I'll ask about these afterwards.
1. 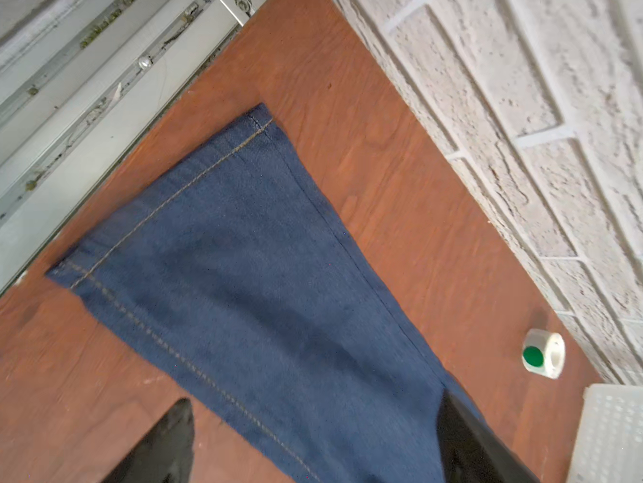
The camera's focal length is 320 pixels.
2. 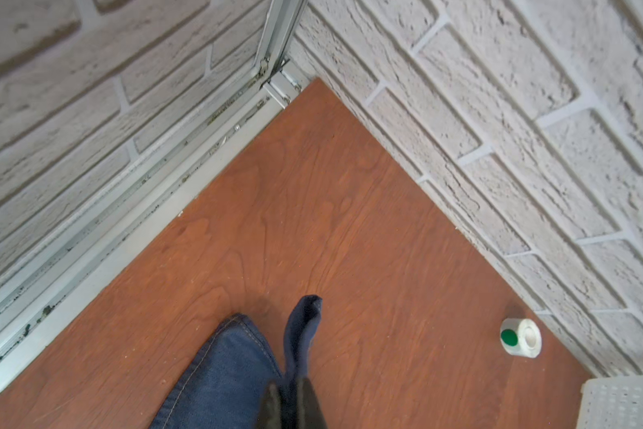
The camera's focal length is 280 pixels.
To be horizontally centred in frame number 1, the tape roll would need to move left.
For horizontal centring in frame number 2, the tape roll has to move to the left.
